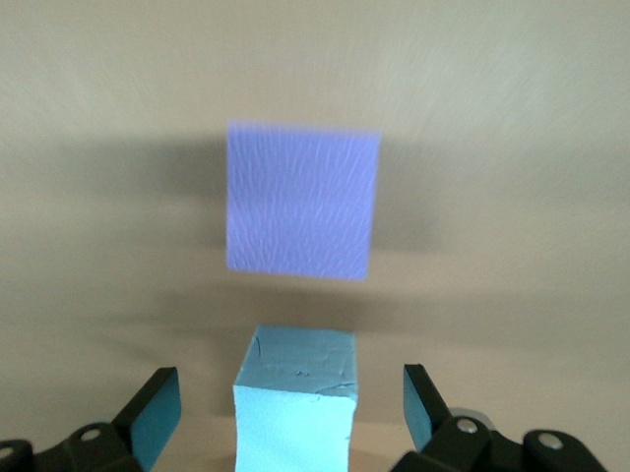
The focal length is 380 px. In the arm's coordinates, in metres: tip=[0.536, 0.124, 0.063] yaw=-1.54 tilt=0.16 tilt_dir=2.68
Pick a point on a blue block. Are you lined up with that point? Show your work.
Blue block: pixel (300, 366)
Where the gripper would land: (306, 308)
Offset right in the picture ≈ 0.001 m
Offset up in the picture ≈ -0.012 m
Picture right, in the arm's axes = (cos(yaw), sin(yaw)) = (cos(-1.54), sin(-1.54)) = (0.031, -1.000)
Picture up, in the arm's axes = (-sin(yaw), cos(yaw)) = (1.000, 0.031)
Move = offset right × picture right + offset up × picture up = 0.001 × (0.031, -1.000) + (-0.012) × (1.000, 0.031) = (-0.012, -0.001) m
Target = tip + move = (0.536, 0.124) + (-0.012, -0.001) = (0.524, 0.123) m
Distance to move = √((-0.012)² + (-0.001)²) = 0.012 m
Lined up (within 0.02 m)? 0.012 < 0.02, so yes
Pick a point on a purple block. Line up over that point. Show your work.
Purple block: pixel (303, 201)
Where the gripper would land: (306, 308)
Offset right in the picture ≈ 0.006 m
Offset up in the picture ≈ 0.076 m
Picture right, in the arm's axes = (cos(yaw), sin(yaw)) = (cos(-1.54), sin(-1.54)) = (0.031, -1.000)
Picture up, in the arm's axes = (-sin(yaw), cos(yaw)) = (1.000, 0.031)
Move = offset right × picture right + offset up × picture up = 0.006 × (0.031, -1.000) + 0.076 × (1.000, 0.031) = (0.076, -0.004) m
Target = tip + move = (0.536, 0.124) + (0.076, -0.004) = (0.612, 0.120) m
Distance to move = √(0.076² + (-0.004)²) = 0.076 m
Lined up already (within 0.02 m)? 0.076 ≥ 0.02, so no
